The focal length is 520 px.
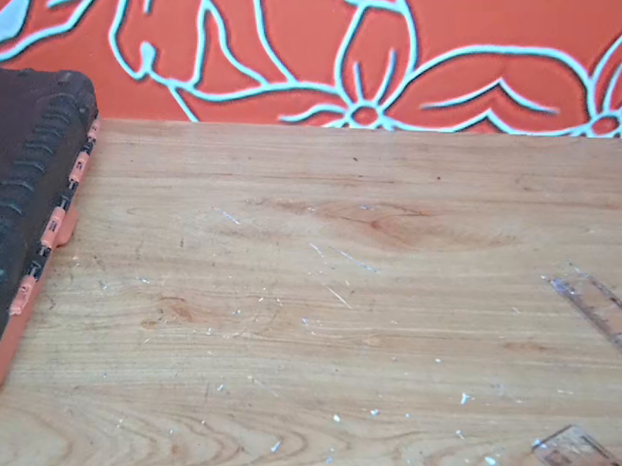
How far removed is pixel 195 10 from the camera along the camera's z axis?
0.434m

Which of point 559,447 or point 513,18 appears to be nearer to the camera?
point 559,447

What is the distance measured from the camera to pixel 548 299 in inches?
13.66

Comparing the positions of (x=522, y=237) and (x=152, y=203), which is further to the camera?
(x=522, y=237)

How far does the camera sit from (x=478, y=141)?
20.32 inches

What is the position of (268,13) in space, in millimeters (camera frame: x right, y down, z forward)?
(-40, -167, 452)

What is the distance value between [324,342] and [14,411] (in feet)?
0.510

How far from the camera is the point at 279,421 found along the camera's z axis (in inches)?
9.03

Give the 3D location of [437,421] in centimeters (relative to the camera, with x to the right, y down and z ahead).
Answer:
(5.3, 8.0, 25.1)

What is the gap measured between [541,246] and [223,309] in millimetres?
223

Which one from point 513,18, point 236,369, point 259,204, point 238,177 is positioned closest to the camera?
point 236,369

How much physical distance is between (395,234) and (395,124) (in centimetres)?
18.4

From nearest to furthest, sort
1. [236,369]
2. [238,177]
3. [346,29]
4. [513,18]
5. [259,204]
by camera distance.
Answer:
1. [236,369]
2. [259,204]
3. [238,177]
4. [346,29]
5. [513,18]

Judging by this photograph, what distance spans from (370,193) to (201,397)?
8.97 inches

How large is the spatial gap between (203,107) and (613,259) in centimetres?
31.6

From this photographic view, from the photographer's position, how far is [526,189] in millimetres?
459

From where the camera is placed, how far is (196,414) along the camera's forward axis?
0.221m

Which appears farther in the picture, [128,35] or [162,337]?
[128,35]

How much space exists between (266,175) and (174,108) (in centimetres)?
11.8

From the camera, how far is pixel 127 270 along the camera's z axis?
0.291 m

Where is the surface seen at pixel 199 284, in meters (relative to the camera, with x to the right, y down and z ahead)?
(-0.065, 0.028, 0.294)

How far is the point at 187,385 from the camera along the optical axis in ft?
0.763

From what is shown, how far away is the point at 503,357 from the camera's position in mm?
296
